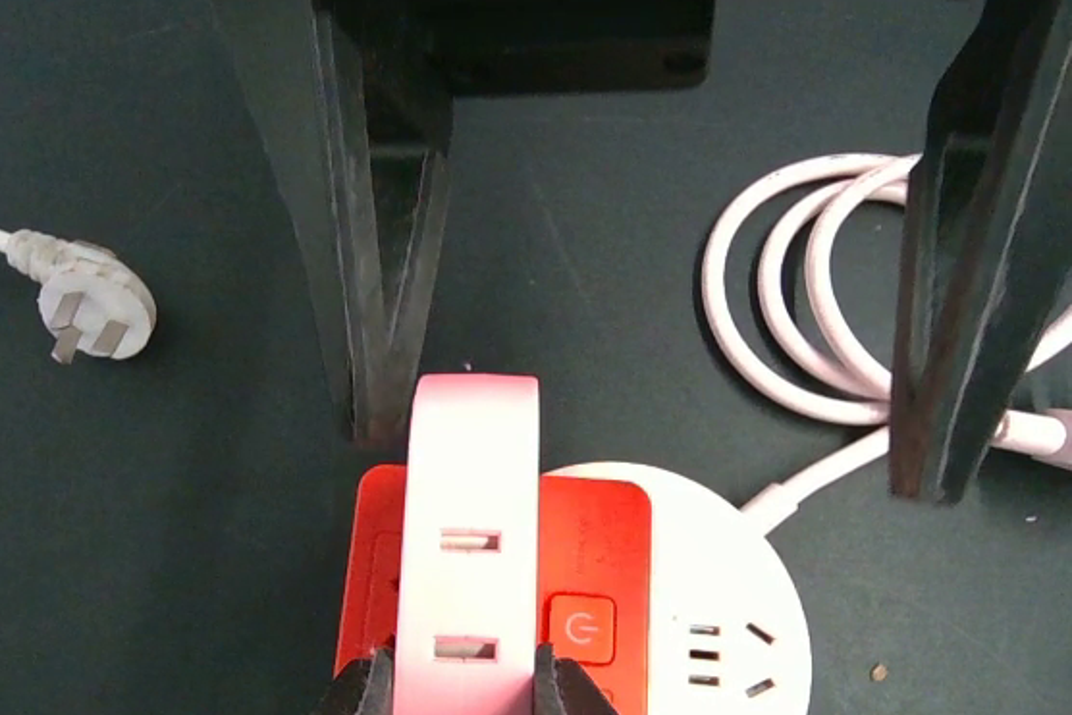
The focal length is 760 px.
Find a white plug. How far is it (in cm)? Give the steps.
Position in the image: (97, 307)
Edge pixels: (61, 239), (118, 359)
Apparent size = sqrt((118 - 61)^2 + (359 - 239)^2) = 133 px
Physical size ≈ 4.5 cm
Distance = focal length * physical size / apparent size = 760 * 4.5 / 133 = 25.7 cm
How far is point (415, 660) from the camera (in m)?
0.09
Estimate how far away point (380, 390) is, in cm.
12.2
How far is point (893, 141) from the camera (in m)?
0.27
